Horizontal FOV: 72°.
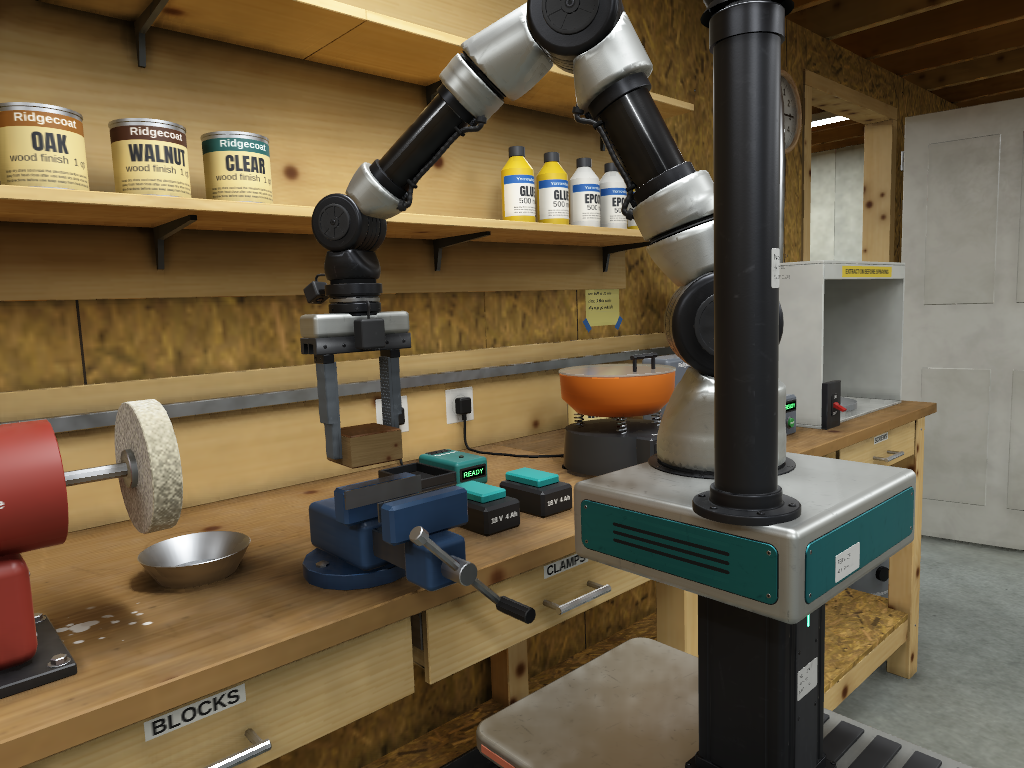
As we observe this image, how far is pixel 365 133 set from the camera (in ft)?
4.879

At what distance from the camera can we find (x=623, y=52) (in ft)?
2.332

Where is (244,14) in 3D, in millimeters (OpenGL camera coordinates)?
(-445, 615, -1167)

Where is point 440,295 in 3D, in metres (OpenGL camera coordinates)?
(-0.169, 0.209, -1.655)

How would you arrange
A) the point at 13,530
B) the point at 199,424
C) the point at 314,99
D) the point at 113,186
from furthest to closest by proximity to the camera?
the point at 314,99
the point at 199,424
the point at 113,186
the point at 13,530

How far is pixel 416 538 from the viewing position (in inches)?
28.39

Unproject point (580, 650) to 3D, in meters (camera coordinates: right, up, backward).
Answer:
(0.203, -0.789, -2.076)

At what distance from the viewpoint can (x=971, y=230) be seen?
3.212 m

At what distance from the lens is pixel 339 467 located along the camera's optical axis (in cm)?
147.7

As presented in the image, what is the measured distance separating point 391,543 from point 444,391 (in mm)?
890

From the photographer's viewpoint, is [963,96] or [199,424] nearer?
[199,424]

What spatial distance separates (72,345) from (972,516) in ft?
12.173

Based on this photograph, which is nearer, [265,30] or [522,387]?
[265,30]

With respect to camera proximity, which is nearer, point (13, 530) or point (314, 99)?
point (13, 530)

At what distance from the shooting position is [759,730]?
72.5 centimetres

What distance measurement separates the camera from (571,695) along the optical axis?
37.66 inches

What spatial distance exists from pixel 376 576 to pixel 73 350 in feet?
2.258

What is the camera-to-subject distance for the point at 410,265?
5.194 ft

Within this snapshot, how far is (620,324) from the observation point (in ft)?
6.925

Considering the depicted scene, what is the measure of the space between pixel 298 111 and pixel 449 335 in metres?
0.583

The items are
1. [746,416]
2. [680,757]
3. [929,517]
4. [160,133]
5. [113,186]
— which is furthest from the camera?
[929,517]

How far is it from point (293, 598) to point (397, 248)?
90.0cm

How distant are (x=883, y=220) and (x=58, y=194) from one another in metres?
3.570
